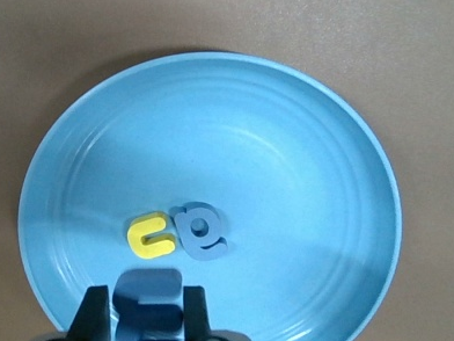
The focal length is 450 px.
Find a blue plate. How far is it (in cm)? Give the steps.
Location: (238, 137)
Endpoints: (22, 257), (393, 175)
Apparent size = sqrt((393 - 22)**2 + (257 - 175)**2) = 380 px
True size ~ 19.5 cm
Distance from the camera = focal length * true size / apparent size = 450 * 19.5 / 380 = 23.1 cm
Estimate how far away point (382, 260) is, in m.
0.235
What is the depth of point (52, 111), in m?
0.241
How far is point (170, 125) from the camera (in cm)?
23.4
